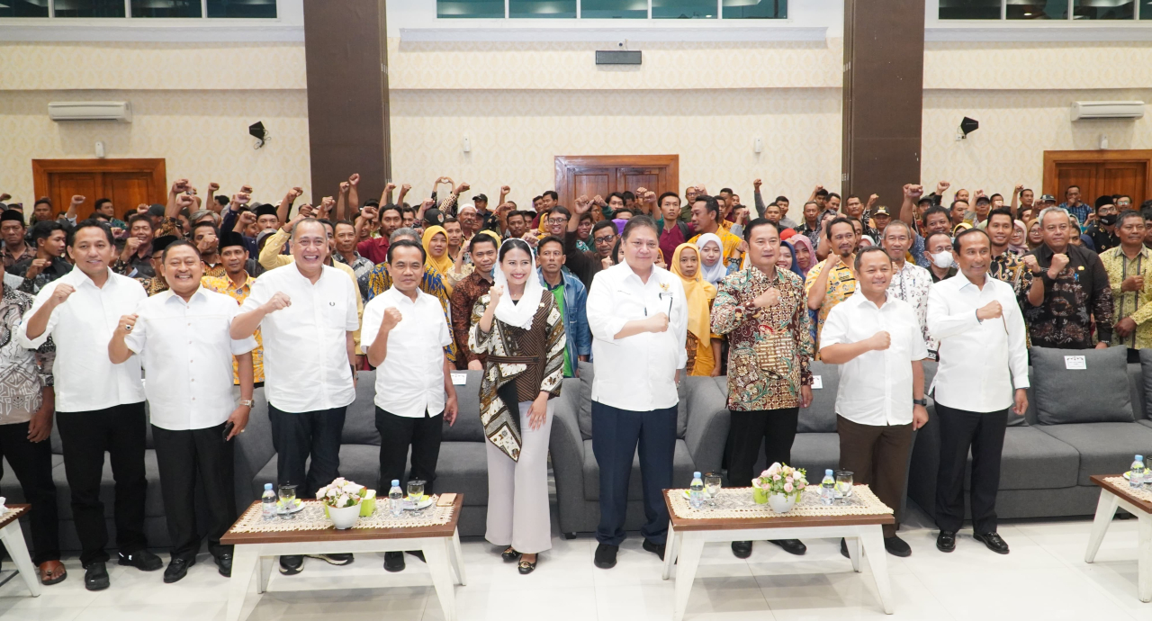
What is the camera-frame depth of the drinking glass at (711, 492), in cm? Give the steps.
Edge pixels: (712, 471), (713, 508)
True size parallel to the image plane ~ 15.5 cm
Size in pixels = sqrt((713 - 712)**2 + (508 - 471)**2) = 37 px
Focal length ~ 790 px
Distance = focal length * true size / size in pixels = 790 * 15.5 / 37 = 330.9 cm
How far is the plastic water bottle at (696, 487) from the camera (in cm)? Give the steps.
Edge pixels: (697, 471), (696, 509)
True size parallel to the image plane ~ 15.9 cm
Size in pixels = sqrt((697 - 696)**2 + (509 - 471)**2) = 38 px
Distance = focal length * true size / size in pixels = 790 * 15.9 / 38 = 330.6 cm
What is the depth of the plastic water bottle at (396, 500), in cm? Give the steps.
Edge pixels: (394, 479), (398, 516)
True size parallel to the image plane ~ 15.7 cm
Size in pixels = sqrt((398 - 394)**2 + (516 - 479)**2) = 37 px
Distance = focal length * true size / size in pixels = 790 * 15.7 / 37 = 335.2 cm
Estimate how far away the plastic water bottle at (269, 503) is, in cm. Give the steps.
Edge pixels: (269, 483), (269, 520)
True size parallel to the image plane ~ 15.3 cm
Size in pixels = 520 - 483 = 37 px
Distance = focal length * true size / size in pixels = 790 * 15.3 / 37 = 326.7 cm
